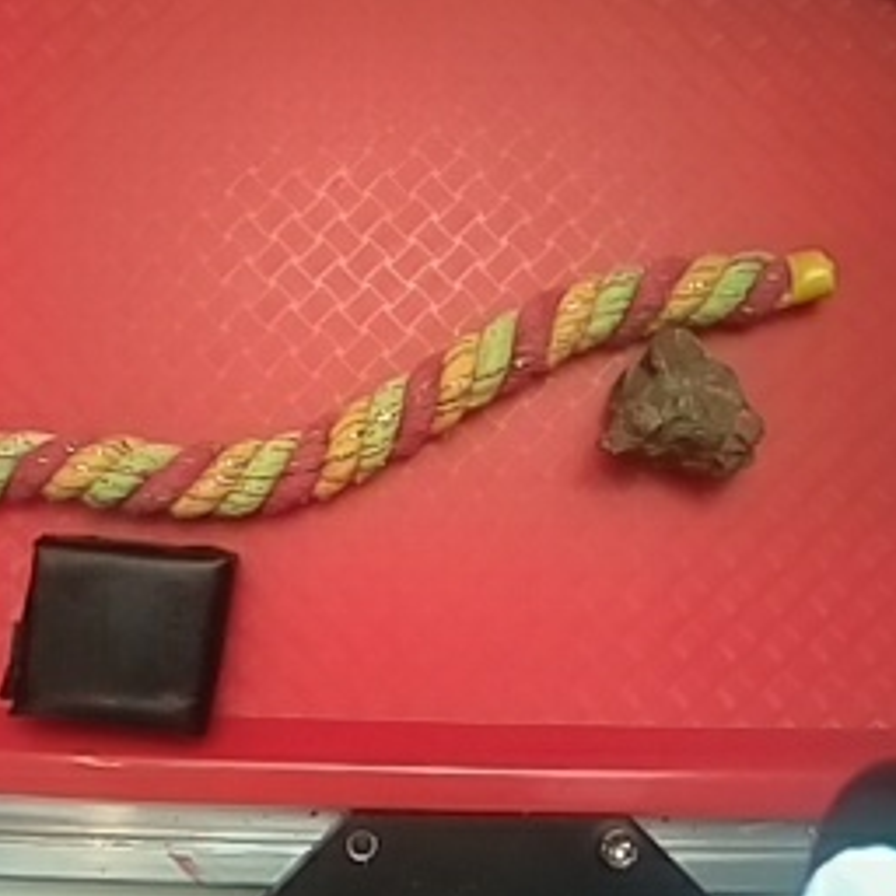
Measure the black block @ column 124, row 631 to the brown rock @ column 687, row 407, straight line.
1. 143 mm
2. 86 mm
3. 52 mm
1.
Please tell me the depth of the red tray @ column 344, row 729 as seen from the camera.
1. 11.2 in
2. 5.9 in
1.
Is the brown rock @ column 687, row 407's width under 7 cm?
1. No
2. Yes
2.
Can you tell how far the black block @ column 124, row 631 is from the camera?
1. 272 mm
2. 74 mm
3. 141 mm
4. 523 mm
1.
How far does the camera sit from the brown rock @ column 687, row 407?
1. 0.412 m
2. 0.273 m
2.
